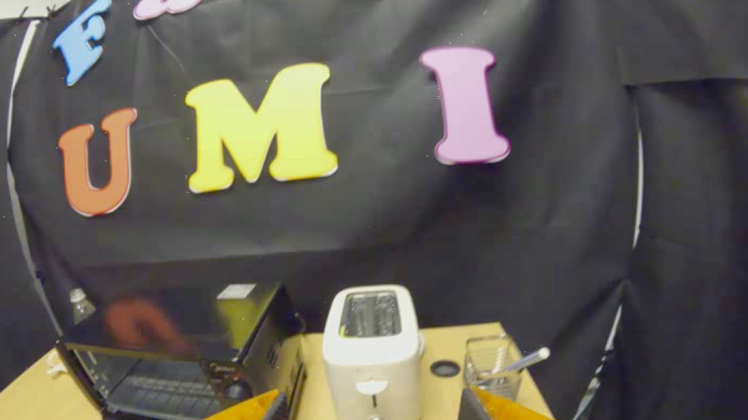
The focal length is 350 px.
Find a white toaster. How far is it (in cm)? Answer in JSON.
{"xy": [372, 343], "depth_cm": 44.7}
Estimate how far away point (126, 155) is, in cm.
72.8
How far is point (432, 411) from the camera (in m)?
0.50
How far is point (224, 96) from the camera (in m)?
0.69
